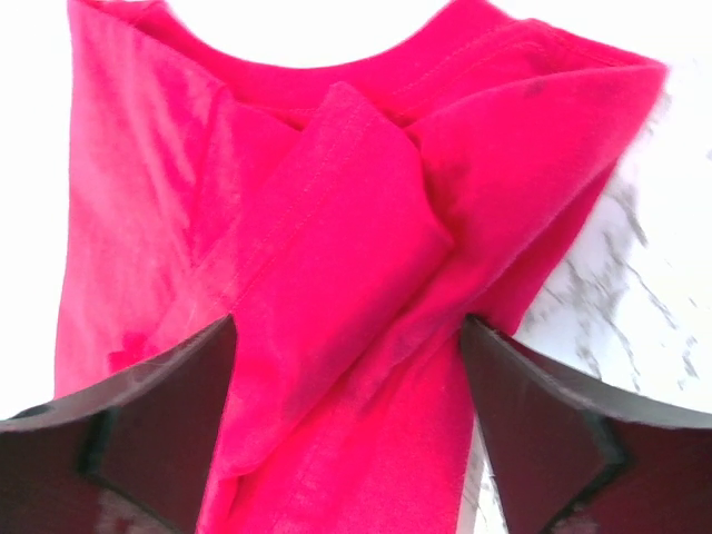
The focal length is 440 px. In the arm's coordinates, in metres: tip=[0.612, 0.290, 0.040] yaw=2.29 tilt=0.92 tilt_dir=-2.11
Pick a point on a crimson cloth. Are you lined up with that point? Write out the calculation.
Crimson cloth: pixel (349, 206)
Going straight down, the gripper lands at: (348, 328)
Error right in the image ≈ 0.001 m
Error up in the image ≈ 0.042 m
Image right, in the arm's axes = (cos(yaw), sin(yaw)) = (cos(2.29), sin(2.29)) = (-0.659, 0.752)
Image up, in the arm's axes = (-sin(yaw), cos(yaw)) = (-0.752, -0.659)
Move = error right · image right + error up · image up = 0.001 · (-0.659, 0.752) + 0.042 · (-0.752, -0.659) = (-0.032, -0.027) m
Goal = tip + move = (0.612, 0.290) + (-0.032, -0.027) = (0.580, 0.263) m
Distance to move = √((-0.032)² + (-0.027)²) = 0.042 m
Lined up (within 0.02 m)? 0.042 ≥ 0.02, so no
